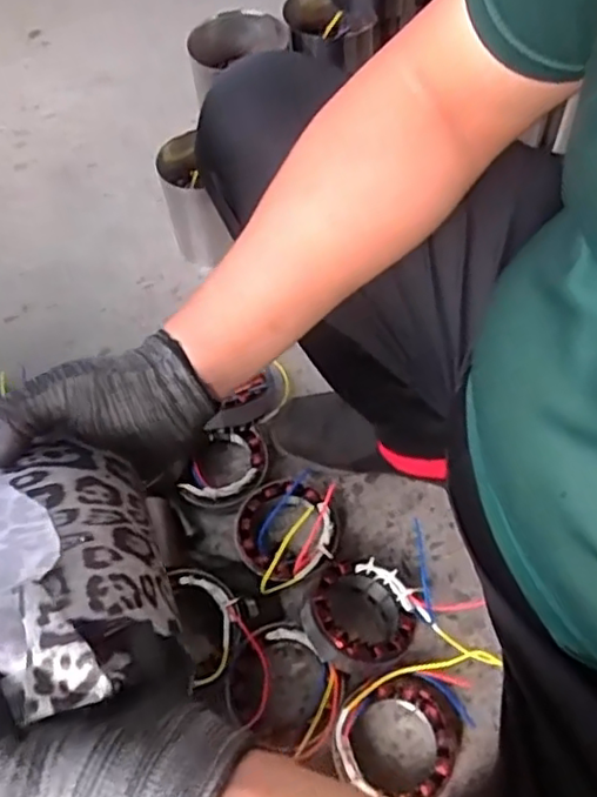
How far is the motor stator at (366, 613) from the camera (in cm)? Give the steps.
Edge pixels: (321, 570), (395, 661)
Physical size: about 12.2 cm
Size in the image = sqrt((395 - 321)^2 + (661 - 570)^2) = 117 px
Focal length: about 720 px
Depth = focal length * physical size / size in the image = 720 * 12.2 / 117 = 75.1 cm
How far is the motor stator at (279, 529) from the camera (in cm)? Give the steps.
Edge pixels: (280, 479), (280, 591)
Physical size: about 12.8 cm
Size in the image = 591 - 479 = 112 px
Depth = focal length * physical size / size in the image = 720 * 12.8 / 112 = 82.3 cm
